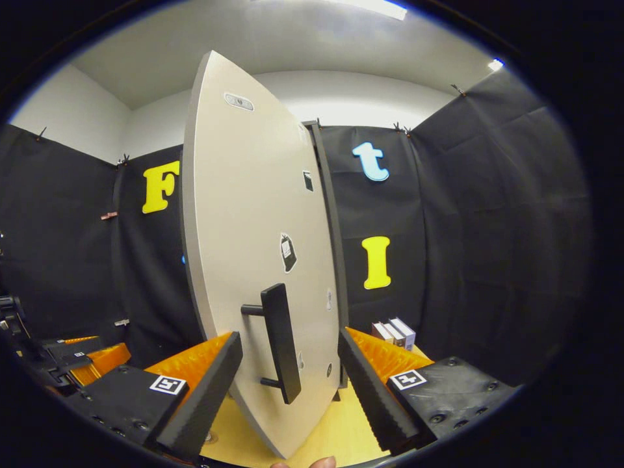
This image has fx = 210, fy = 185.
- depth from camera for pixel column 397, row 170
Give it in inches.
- Roughly 38.9 inches.
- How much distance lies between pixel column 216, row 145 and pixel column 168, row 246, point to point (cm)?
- Roughly 92.5 centimetres in a straight line.
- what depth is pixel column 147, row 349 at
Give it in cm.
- It's 68.3 centimetres away.
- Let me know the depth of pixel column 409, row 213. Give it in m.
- Depth: 0.972 metres.
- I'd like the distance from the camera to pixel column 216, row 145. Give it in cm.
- Somewhere near 14.9 centimetres.
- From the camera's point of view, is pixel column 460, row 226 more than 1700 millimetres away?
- No.
